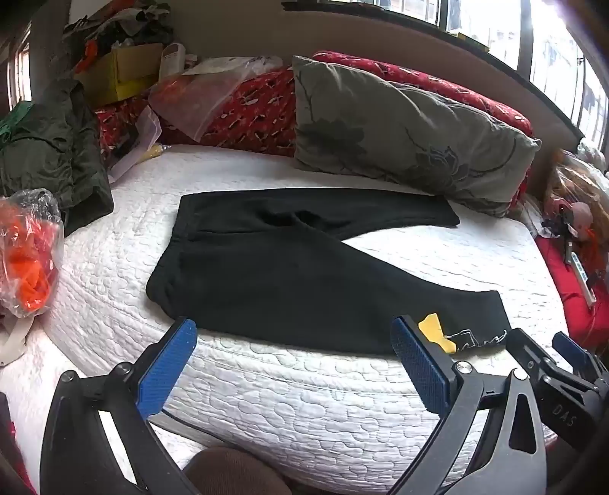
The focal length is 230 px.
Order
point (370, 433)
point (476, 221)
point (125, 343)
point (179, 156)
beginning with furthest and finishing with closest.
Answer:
1. point (179, 156)
2. point (476, 221)
3. point (125, 343)
4. point (370, 433)

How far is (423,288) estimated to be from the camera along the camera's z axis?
29.1 cm

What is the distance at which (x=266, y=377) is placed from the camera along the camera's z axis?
217mm

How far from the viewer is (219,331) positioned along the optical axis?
9.50 inches

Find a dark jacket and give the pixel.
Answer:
[48, 152]

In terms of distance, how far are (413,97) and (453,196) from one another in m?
0.269

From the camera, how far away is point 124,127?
0.578 metres

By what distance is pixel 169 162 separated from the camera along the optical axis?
1.788 ft

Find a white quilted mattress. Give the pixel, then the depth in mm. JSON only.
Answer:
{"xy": [304, 399], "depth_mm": 206}

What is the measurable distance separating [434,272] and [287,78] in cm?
56.5

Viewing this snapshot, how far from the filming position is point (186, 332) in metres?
0.096

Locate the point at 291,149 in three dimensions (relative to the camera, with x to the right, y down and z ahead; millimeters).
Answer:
(-6, -281, 611)

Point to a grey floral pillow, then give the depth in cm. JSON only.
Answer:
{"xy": [404, 133], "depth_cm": 41.9}

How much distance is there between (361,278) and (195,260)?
0.217 meters

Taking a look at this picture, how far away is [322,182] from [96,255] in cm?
46.6

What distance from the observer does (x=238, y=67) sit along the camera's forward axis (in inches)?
20.80

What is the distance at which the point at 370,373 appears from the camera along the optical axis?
0.222 metres

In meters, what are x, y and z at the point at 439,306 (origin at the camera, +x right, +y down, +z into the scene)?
(0.202, 0.078, 0.274)

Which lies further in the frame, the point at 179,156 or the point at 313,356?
the point at 179,156

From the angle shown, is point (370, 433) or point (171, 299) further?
point (171, 299)
